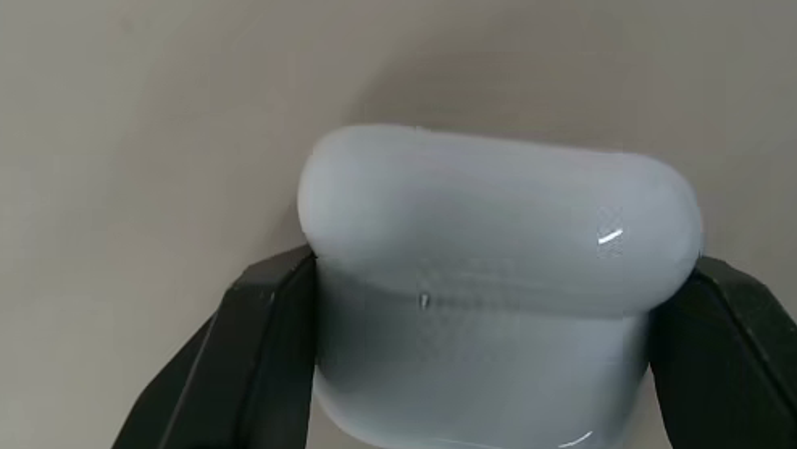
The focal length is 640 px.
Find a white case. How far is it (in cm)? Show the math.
Position in the image: (499, 315)
Edges: (319, 281), (648, 320)
Size in the image = sqrt((648 - 319)^2 + (320 - 281)^2) = 331 px
Actual size ≈ 4.5 cm
Depth = focal length * actual size / size in the image = 640 * 4.5 / 331 = 8.7 cm
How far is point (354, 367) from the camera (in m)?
0.090
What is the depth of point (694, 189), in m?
0.082
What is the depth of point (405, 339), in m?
0.087
